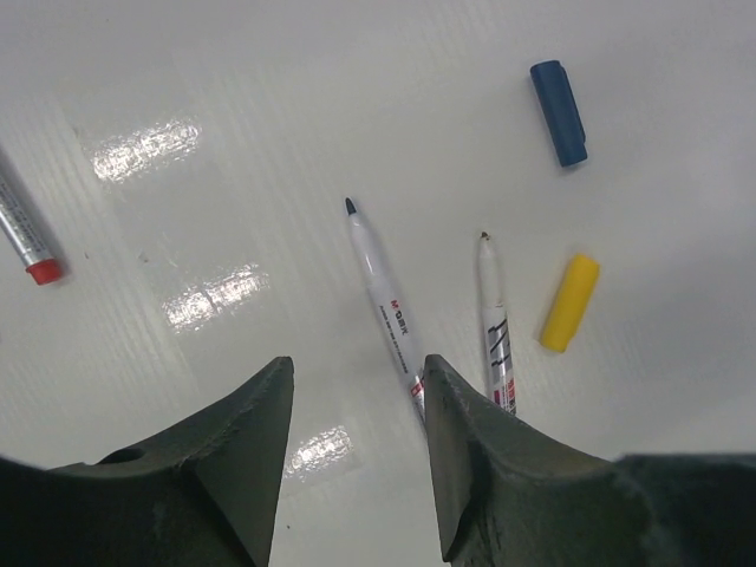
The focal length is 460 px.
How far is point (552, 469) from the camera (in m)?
0.066
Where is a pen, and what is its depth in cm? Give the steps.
Position in the image: (382, 288)
Opposite edges: (375, 313), (402, 303)
Apparent size = √((402 - 375)² + (313 - 303)²) = 29 px
Real size ≈ 1.2 cm
Depth = focal length × real size / apparent size = 460 × 1.2 / 29 = 19.0 cm
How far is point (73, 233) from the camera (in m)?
0.186
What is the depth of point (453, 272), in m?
0.195
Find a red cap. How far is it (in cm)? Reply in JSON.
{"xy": [45, 272], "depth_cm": 18.2}
